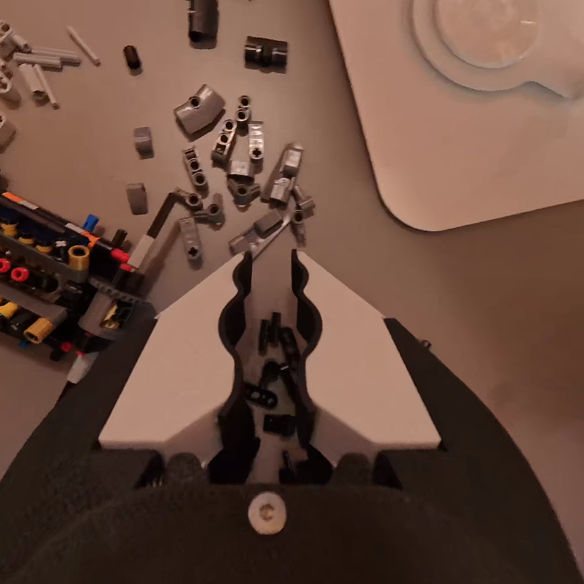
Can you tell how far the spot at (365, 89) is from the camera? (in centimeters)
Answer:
18.8 cm
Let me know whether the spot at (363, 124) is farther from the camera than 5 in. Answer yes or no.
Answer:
yes
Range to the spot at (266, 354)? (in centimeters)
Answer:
17.3 cm
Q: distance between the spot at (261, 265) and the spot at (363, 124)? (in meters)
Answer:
0.098 m
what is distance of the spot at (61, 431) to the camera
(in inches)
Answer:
2.4 in
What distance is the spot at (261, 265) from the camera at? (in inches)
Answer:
6.9 in
